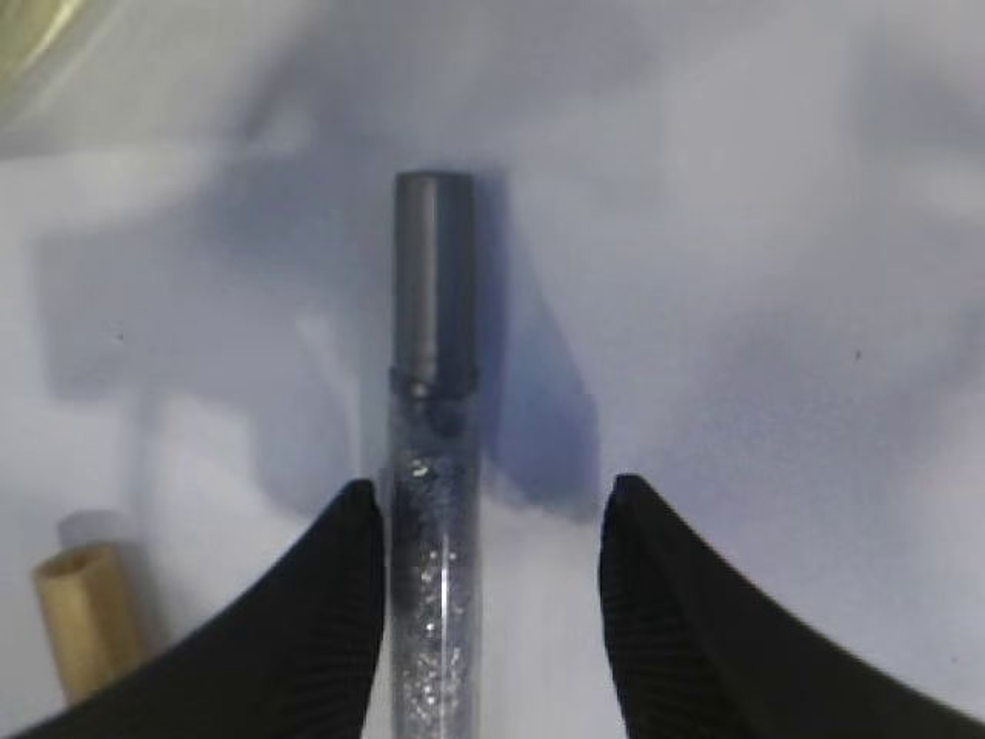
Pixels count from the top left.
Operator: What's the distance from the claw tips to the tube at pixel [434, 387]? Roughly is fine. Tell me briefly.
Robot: Roughly 2 cm.
